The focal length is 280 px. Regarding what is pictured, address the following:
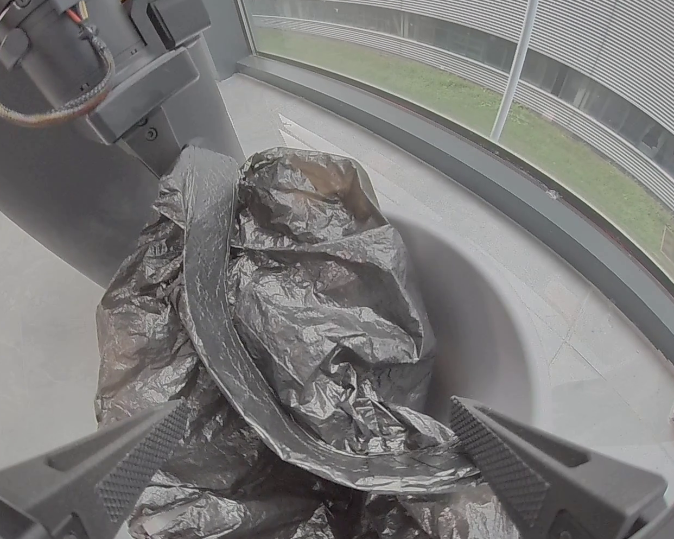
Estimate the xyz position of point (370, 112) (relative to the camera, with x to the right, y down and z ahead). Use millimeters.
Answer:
(74, -322, 534)

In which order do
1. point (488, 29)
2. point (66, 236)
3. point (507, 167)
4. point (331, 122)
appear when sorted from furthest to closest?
1. point (331, 122)
2. point (507, 167)
3. point (488, 29)
4. point (66, 236)

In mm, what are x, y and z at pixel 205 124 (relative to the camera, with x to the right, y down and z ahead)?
(-139, -157, 261)

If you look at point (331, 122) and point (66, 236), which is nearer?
point (66, 236)

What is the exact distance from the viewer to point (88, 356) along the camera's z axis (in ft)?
1.26

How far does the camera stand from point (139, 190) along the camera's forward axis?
222mm

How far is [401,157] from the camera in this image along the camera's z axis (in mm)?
523

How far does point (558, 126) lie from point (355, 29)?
444 millimetres

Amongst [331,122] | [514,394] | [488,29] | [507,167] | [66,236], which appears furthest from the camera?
[331,122]

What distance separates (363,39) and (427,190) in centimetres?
36.2

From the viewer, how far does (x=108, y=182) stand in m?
0.20

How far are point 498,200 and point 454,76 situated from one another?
0.771ft

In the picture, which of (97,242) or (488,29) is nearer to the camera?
(97,242)

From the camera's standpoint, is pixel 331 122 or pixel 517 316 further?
pixel 331 122

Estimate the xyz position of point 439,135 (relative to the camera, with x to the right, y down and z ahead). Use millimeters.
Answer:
(196, -247, 482)

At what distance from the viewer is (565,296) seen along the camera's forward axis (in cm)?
36.5

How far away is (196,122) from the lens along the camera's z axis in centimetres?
24.6

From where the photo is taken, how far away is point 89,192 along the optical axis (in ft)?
0.64

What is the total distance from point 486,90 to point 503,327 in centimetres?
45.6

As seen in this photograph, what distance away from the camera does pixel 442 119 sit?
19.60 inches

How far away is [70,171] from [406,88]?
58.9 centimetres

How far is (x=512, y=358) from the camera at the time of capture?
13.5 cm

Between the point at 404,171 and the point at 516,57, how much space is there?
274mm
